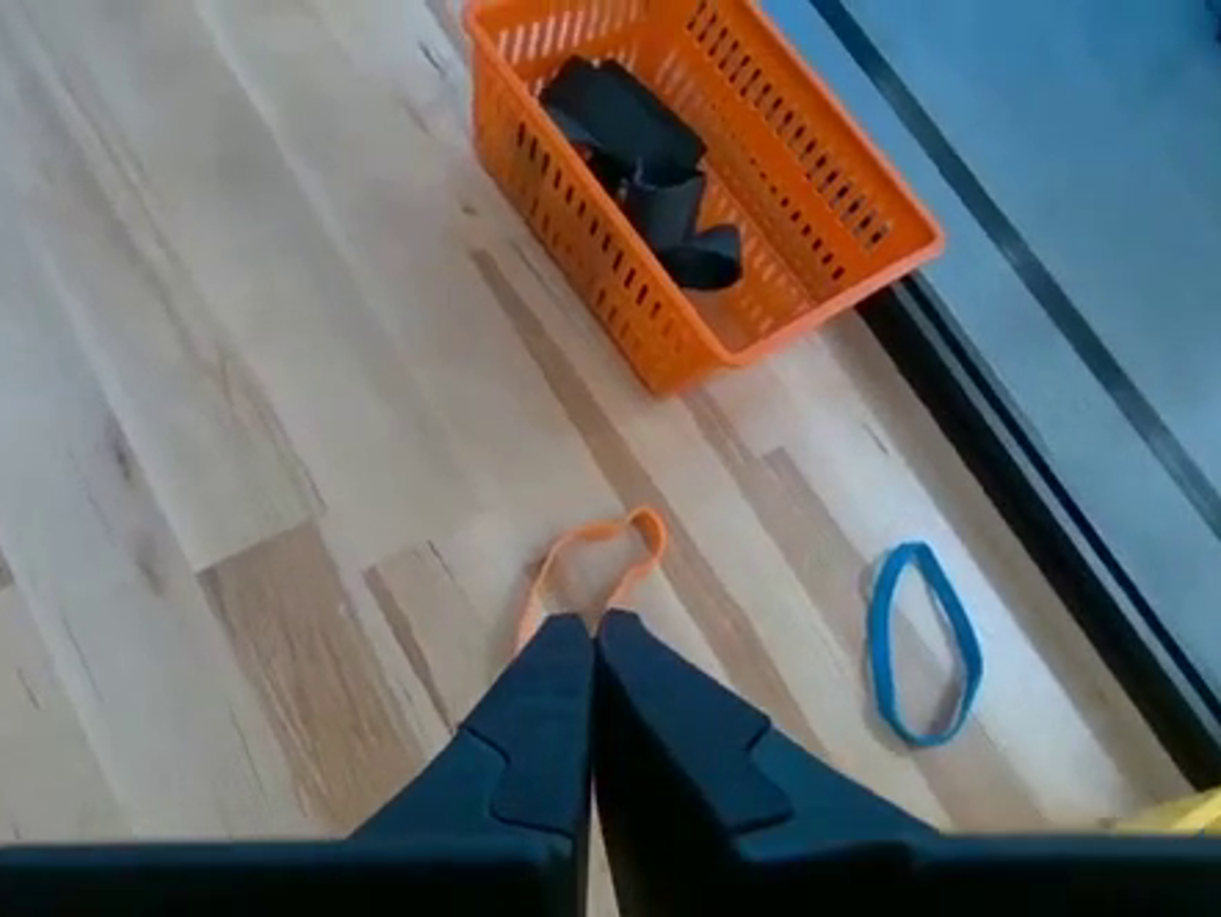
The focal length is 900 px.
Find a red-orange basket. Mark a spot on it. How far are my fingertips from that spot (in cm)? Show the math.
Where the fingertips would meet: at (602, 648), depth: about 10.9 cm
Red-orange basket: at (642, 139), depth: about 32.3 cm
Ahead = object depth - fingertip depth = 32.3 - 10.9 = 21.4 cm
Right of the fingertips: about 3.5 cm
Down from the fingertips: about -14.7 cm
Distance = sqrt(ahead^2 + right^2 + down^2) = sqrt(21.4^2 + 3.5^2 + (-14.7)^2) = 26.2 cm
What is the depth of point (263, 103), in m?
0.33
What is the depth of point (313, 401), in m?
0.29
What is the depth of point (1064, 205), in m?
1.81
